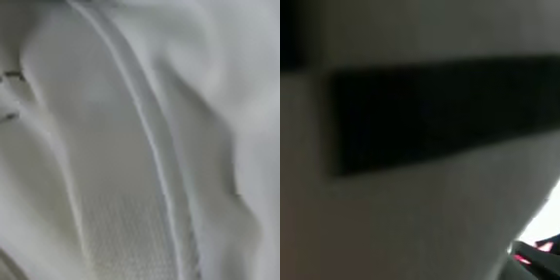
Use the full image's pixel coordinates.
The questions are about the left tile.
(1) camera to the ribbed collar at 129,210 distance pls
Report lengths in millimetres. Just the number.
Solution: 96
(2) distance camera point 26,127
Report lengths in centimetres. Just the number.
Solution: 11.4
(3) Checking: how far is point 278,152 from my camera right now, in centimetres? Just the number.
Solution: 8.9
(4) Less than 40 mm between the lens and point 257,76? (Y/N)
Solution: N
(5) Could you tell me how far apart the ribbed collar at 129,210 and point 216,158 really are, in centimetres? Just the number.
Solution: 1.5
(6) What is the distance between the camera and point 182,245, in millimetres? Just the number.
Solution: 92
